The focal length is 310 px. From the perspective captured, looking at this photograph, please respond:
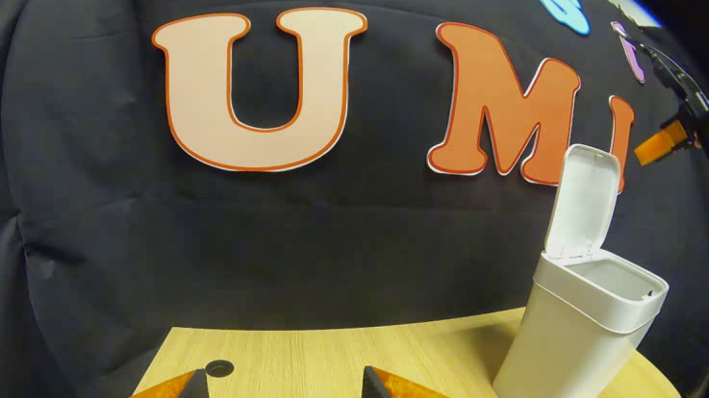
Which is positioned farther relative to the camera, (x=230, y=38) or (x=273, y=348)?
(x=273, y=348)

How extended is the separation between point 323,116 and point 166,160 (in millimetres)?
248

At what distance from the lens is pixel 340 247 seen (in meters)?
0.480

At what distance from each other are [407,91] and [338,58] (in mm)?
115

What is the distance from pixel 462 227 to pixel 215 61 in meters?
0.476

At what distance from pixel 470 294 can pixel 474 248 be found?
11.9cm

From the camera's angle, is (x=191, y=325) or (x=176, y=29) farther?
(x=191, y=325)

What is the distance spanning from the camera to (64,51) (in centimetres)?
26.4

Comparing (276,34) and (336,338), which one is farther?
(336,338)

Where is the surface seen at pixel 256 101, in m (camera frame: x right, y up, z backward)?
(-0.131, 0.163, -0.407)

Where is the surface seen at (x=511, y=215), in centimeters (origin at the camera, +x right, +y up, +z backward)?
(27.9, -2.2, -49.5)

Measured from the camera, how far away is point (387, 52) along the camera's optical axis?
0.417 m

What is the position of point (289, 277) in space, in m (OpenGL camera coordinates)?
(-0.107, -0.148, -0.488)

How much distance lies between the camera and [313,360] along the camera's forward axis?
0.491 m

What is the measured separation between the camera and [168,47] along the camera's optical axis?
35.1 cm

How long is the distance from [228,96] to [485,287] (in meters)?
0.579

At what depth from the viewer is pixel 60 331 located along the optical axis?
0.934 feet

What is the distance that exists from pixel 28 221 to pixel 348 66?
1.829 ft

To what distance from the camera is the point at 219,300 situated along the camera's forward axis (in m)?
0.482

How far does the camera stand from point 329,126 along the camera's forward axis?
436mm

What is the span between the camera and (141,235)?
41.1cm
